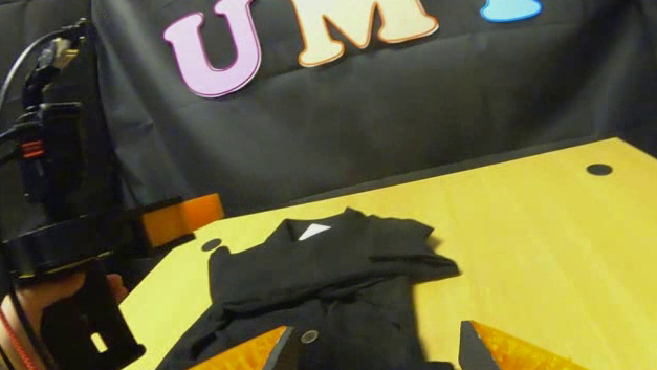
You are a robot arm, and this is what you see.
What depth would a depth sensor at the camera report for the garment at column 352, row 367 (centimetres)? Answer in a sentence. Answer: The distance between the lens and the garment at column 352, row 367 is 29.3 centimetres.
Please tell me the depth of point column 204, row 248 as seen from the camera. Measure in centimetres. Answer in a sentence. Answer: Relative to the camera, point column 204, row 248 sits at a depth of 69.0 centimetres.
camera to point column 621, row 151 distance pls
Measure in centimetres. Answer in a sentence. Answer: The picture puts point column 621, row 151 at a depth of 50.9 centimetres.
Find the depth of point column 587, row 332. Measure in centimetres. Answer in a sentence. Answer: The distance between the camera and point column 587, row 332 comes out to 22.8 centimetres.
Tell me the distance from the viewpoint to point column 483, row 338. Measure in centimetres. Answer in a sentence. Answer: The depth of point column 483, row 338 is 11.4 centimetres.
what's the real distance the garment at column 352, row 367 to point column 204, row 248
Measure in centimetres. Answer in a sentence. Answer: The garment at column 352, row 367 and point column 204, row 248 sit about 49.1 centimetres from each other.
